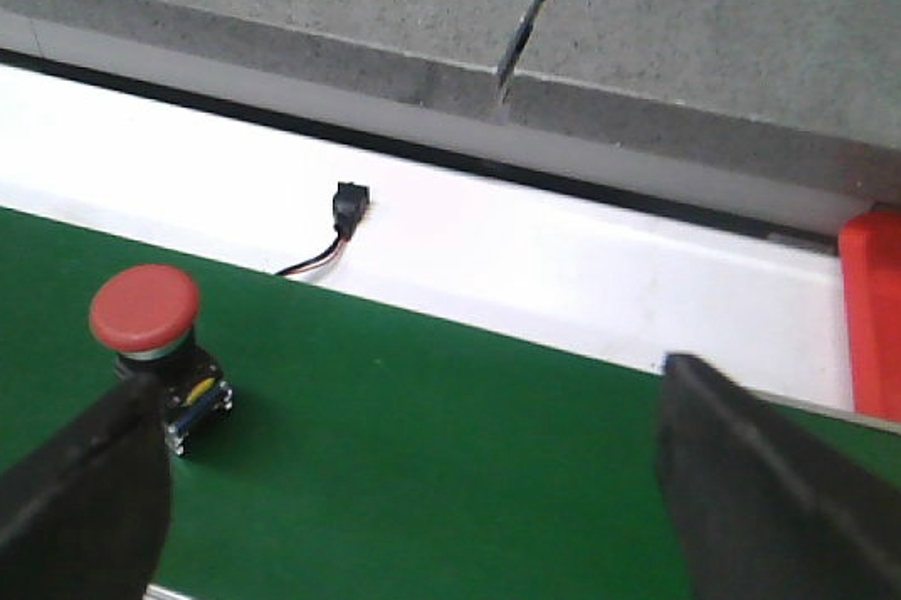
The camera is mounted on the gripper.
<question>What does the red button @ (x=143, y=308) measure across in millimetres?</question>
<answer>34 mm</answer>
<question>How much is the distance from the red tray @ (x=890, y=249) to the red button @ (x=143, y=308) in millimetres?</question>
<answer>416 mm</answer>
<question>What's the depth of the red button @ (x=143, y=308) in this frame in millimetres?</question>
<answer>279 mm</answer>
